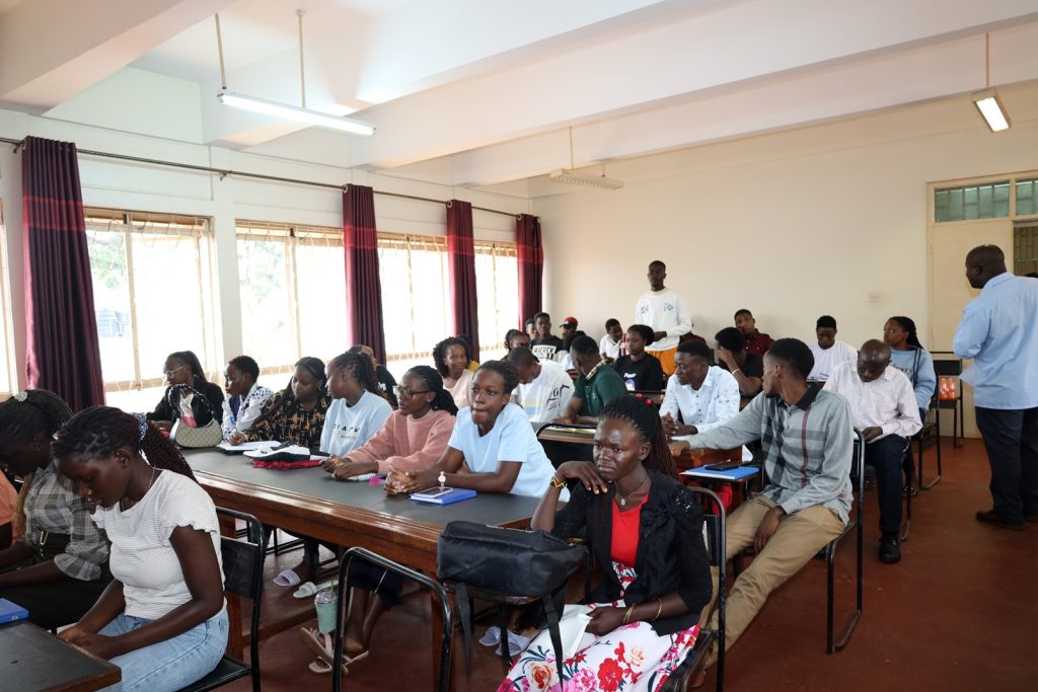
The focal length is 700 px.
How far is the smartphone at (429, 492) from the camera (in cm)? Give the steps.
Edge pixels: (411, 499), (452, 488)
Physical span across the line of sight ≈ 16.1 cm
Span in pixels = √((452 − 411)² + (499 − 488)²) = 42 px
Depth = focal length × physical span ÷ span in pixels = 700 × 16.1 ÷ 42 = 268.3 cm
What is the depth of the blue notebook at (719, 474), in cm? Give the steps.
Edge pixels: (681, 474), (759, 472)
Physical span across the line of sight ≈ 34.8 cm
Span in pixels = √((759 − 681)² + (474 − 472)²) = 78 px
Depth = focal length × physical span ÷ span in pixels = 700 × 34.8 ÷ 78 = 312.3 cm
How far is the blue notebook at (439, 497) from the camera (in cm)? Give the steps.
Edge pixels: (409, 496), (476, 496)
Physical span across the line of sight ≈ 24.7 cm
Span in pixels = 476 − 409 = 67 px
Depth = focal length × physical span ÷ span in pixels = 700 × 24.7 ÷ 67 = 258.1 cm
